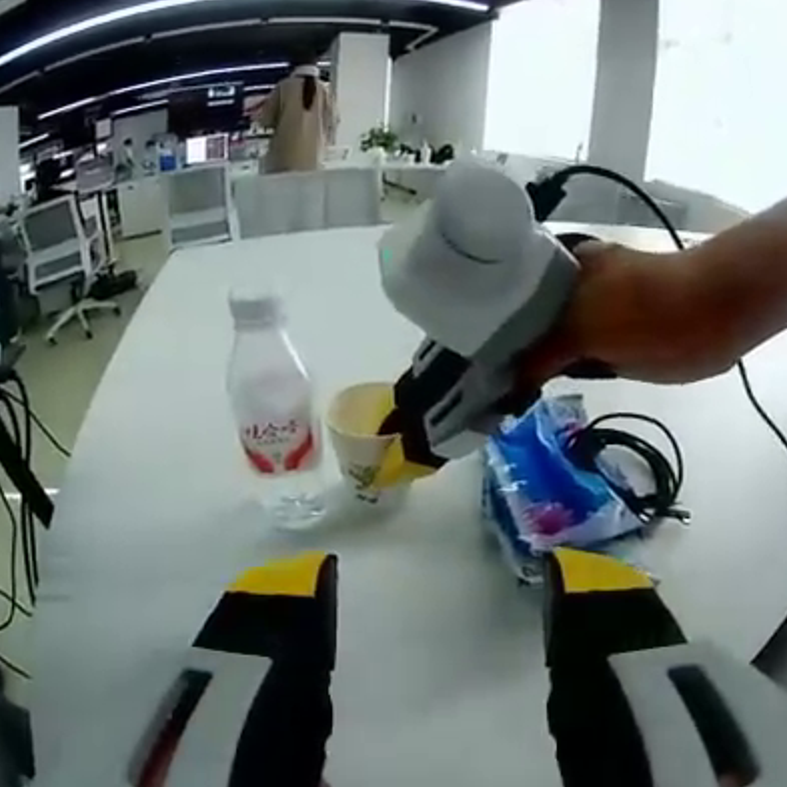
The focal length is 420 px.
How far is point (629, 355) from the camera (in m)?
0.175
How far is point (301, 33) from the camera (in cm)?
441.8
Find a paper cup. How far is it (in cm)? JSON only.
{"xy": [355, 415], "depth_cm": 31.4}
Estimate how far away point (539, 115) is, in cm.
361.0
